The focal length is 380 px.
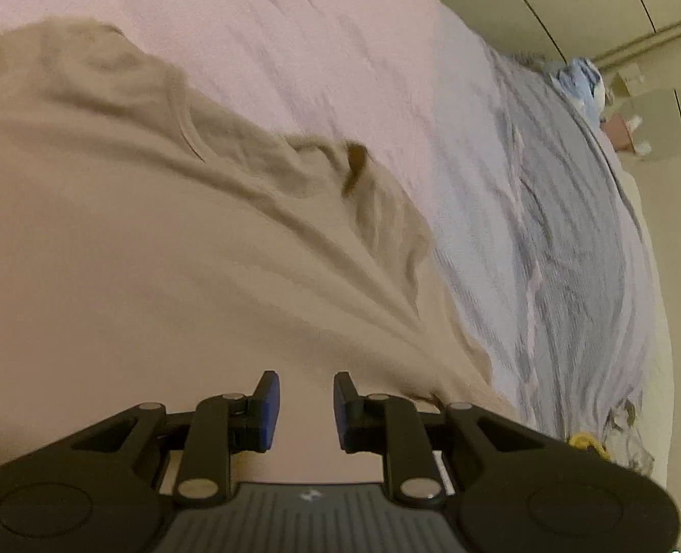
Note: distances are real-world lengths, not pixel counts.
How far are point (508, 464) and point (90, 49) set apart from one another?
1.064 feet

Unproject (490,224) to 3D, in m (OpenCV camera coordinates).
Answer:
(0.214, -0.074, 0.506)

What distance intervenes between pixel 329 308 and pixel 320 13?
14.40 inches

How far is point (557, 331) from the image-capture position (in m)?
0.575

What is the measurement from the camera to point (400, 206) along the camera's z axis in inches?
14.57

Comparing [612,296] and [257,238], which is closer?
[257,238]

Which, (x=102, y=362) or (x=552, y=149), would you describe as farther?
(x=552, y=149)

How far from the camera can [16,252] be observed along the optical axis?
14.4 centimetres

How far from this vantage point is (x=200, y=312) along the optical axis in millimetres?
212

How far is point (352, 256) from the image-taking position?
306mm

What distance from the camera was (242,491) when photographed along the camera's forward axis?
5.8 cm

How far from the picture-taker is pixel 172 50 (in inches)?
9.54

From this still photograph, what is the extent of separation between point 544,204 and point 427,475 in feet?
2.310

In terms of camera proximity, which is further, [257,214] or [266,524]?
[257,214]

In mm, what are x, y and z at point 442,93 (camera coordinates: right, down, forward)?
(164, -288, 533)

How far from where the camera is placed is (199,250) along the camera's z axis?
0.728 ft

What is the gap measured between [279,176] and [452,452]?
24.5cm

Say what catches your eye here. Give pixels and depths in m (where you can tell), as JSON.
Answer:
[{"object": "bed", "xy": [369, 54], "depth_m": 0.426}, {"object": "beige shirt", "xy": [124, 268], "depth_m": 0.187}, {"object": "oval mirror", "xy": [670, 126]}]
